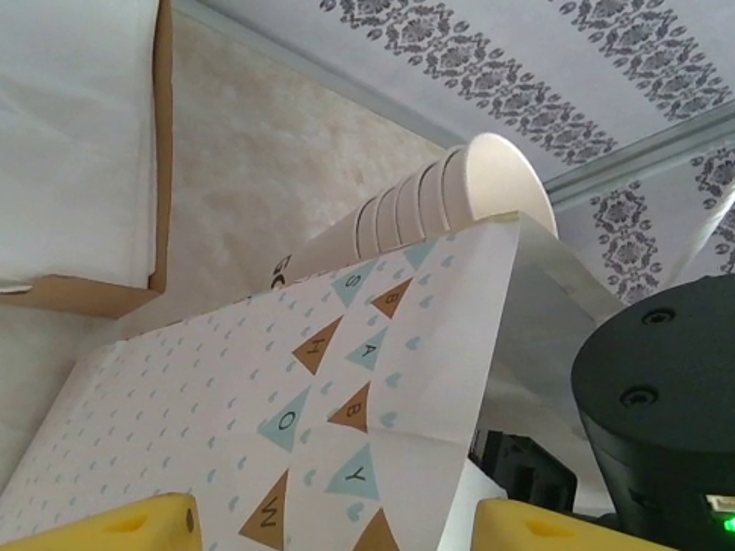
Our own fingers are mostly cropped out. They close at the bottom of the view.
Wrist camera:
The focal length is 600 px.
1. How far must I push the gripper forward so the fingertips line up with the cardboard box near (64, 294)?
20.7 centimeters from the fingertips.
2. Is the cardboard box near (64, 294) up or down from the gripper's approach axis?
It's down in the gripper's frame.
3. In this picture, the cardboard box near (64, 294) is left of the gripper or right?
Going by the photo, left.
